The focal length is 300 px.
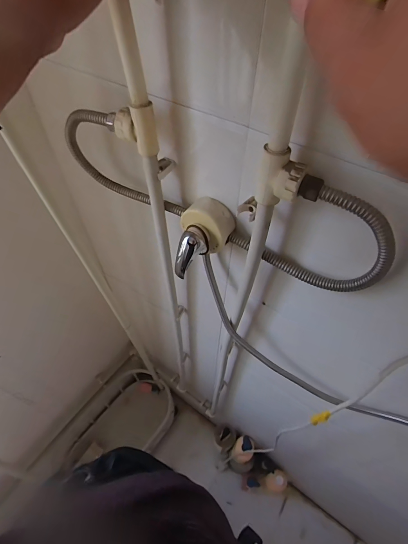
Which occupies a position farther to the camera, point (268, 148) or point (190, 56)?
point (190, 56)

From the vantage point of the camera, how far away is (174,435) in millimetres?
1506

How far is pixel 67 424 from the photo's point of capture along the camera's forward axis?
122.4cm

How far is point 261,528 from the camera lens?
1.271 m

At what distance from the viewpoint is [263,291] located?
0.515 metres

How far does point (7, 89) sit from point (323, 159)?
0.945 ft

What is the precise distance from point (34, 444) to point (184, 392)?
57.9cm

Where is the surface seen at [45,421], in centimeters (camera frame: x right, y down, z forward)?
(-58.3, 54.8, 108.6)

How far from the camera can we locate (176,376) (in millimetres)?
1257

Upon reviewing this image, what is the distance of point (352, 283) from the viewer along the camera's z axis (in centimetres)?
36.8

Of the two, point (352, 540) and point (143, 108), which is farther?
point (352, 540)

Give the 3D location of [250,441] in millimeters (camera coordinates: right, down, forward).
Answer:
(180, 666, 1159)

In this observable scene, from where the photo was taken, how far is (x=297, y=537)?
3.941ft

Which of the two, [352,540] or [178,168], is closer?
[178,168]

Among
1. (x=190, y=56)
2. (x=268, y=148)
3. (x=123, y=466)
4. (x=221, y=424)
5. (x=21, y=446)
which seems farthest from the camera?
(x=221, y=424)

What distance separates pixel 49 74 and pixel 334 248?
0.533 m

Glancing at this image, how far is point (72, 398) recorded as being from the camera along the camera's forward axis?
3.831ft

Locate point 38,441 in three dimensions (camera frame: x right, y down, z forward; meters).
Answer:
(-0.618, 0.636, 1.108)

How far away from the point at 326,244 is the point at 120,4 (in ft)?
1.111

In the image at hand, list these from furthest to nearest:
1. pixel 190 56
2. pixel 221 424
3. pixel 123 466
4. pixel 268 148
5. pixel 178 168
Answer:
1. pixel 221 424
2. pixel 123 466
3. pixel 178 168
4. pixel 190 56
5. pixel 268 148

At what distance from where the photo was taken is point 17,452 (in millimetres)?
1031

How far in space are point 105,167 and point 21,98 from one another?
0.189 m

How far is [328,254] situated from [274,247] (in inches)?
2.86
